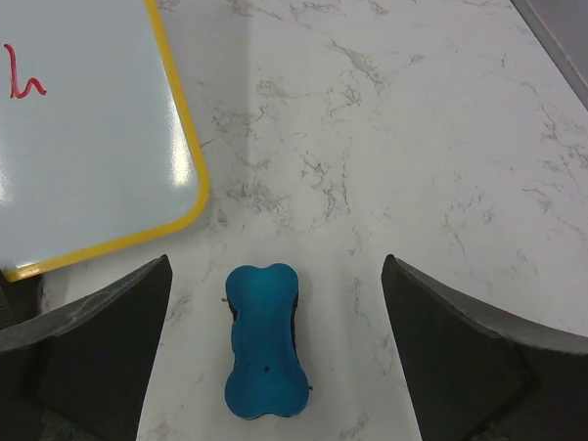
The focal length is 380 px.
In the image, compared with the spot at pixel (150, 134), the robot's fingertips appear lower.
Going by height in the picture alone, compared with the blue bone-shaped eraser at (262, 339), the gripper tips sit higher.
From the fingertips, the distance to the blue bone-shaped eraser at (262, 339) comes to 49 millimetres.
